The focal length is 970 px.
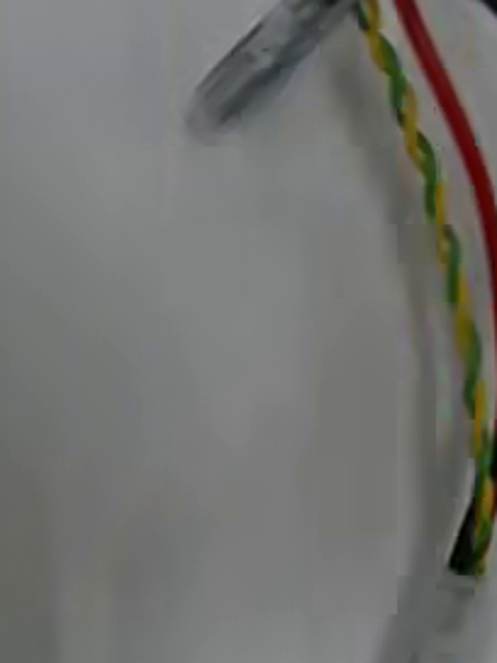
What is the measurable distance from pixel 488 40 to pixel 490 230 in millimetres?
20

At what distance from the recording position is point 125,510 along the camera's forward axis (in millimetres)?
110

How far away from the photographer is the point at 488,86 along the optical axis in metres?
0.098

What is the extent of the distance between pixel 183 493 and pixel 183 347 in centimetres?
1.7

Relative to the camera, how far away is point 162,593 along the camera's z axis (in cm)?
11.3

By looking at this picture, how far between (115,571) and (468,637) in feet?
0.139

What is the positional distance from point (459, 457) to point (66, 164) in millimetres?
54

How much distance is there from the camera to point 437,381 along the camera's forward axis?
0.106 meters

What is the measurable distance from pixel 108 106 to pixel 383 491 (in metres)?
0.052

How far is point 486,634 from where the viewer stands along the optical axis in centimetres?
11.4

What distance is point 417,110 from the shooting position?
0.099 meters

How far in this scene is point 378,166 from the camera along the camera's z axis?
0.330 ft

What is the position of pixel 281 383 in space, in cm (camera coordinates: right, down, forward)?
(0.4, 0.6, 10.7)

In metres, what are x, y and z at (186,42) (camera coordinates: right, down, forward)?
(-0.006, -0.030, 0.097)

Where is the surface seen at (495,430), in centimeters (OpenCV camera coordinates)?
(2.7, 1.1, 10.6)

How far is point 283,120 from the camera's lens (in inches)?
3.91

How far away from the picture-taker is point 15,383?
0.350ft

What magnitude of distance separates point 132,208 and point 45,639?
0.052 m
